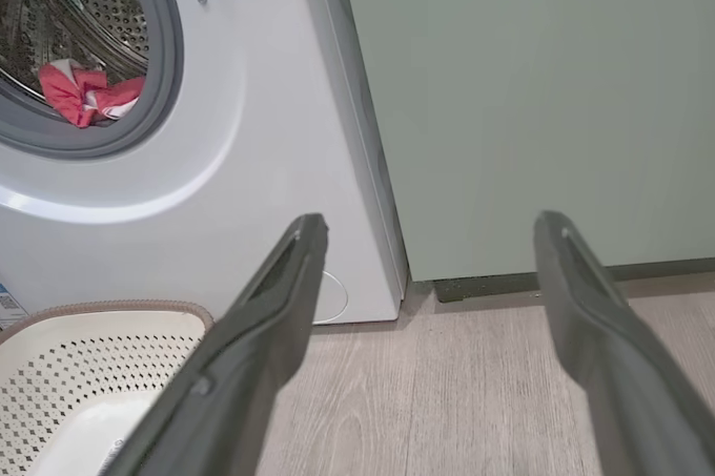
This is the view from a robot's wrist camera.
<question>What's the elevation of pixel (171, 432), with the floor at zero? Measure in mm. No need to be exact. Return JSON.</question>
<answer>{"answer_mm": 509}</answer>
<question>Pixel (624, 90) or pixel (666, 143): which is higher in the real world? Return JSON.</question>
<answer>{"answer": "pixel (624, 90)"}</answer>
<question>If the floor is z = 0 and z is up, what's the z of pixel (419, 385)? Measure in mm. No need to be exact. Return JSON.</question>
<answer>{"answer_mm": 0}</answer>
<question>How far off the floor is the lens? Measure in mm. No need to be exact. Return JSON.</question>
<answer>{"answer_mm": 563}</answer>
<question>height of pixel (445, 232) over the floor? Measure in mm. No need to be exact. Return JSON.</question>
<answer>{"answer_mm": 174}</answer>
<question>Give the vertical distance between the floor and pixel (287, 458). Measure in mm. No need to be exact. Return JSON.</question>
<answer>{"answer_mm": 0}</answer>
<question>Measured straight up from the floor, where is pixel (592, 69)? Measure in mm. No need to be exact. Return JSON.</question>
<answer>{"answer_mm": 361}</answer>
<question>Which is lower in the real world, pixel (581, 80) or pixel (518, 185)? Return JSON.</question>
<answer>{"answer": "pixel (518, 185)"}</answer>
